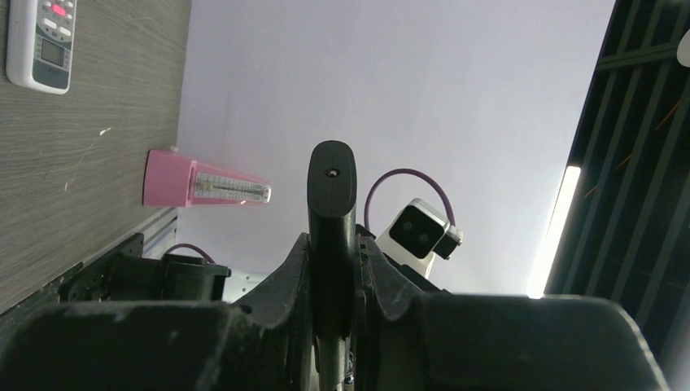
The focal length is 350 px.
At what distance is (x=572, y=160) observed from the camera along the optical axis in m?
2.23

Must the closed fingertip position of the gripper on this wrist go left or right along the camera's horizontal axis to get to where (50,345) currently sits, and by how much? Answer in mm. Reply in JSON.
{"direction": "left", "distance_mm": 23}

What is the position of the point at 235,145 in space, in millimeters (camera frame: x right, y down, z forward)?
(-232, -108, 746)

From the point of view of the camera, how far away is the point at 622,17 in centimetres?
200.7

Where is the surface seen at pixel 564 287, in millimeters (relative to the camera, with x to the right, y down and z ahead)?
(1380, 570, 2191)

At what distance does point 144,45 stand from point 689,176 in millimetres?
2250

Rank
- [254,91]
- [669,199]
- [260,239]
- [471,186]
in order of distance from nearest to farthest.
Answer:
[254,91]
[260,239]
[471,186]
[669,199]

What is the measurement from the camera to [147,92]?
519mm

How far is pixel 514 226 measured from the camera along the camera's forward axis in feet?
2.94

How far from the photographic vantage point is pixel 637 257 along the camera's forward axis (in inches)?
68.76

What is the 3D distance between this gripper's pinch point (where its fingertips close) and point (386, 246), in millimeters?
184

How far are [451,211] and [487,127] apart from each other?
217 millimetres

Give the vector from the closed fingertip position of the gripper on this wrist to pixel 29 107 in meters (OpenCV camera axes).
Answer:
(-0.257, -0.092, 0.138)

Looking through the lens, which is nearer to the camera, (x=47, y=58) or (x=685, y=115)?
(x=47, y=58)

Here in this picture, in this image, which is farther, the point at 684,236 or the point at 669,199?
the point at 669,199

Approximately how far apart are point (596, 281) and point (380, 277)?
237.7 centimetres

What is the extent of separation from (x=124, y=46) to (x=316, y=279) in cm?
46.4

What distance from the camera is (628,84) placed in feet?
6.39

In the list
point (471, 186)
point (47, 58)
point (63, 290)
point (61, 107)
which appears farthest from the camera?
point (471, 186)

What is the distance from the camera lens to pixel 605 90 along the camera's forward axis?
6.720 feet

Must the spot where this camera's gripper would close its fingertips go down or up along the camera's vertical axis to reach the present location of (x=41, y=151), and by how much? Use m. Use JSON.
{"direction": "up", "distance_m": 0.059}

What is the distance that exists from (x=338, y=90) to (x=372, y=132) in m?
0.12

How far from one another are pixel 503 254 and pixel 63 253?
0.89m

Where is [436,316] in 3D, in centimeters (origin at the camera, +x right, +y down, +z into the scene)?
(0.9, 1.1, 3.3)

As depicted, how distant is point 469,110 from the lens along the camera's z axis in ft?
2.67

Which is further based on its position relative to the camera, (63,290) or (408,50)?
(408,50)

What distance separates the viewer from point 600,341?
32mm
